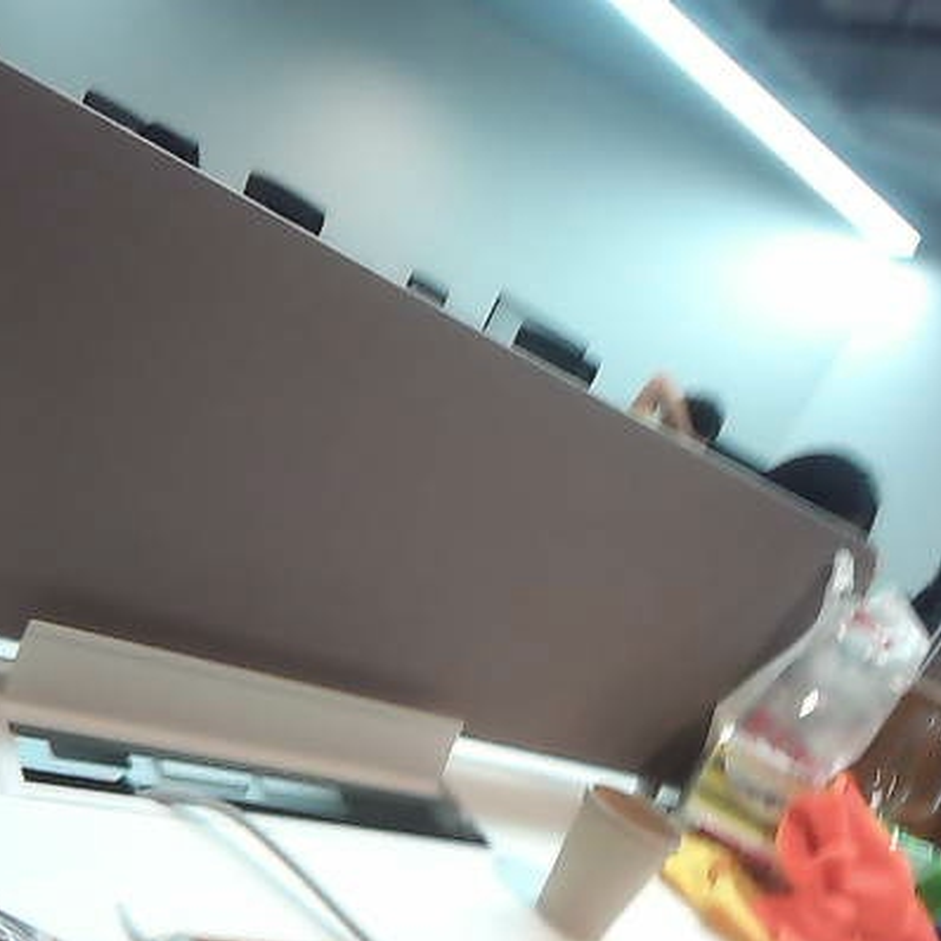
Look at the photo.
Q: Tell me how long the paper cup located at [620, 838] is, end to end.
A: 11 cm.
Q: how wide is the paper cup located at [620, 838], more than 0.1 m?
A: No.
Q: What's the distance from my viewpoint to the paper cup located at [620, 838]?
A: 73 cm.
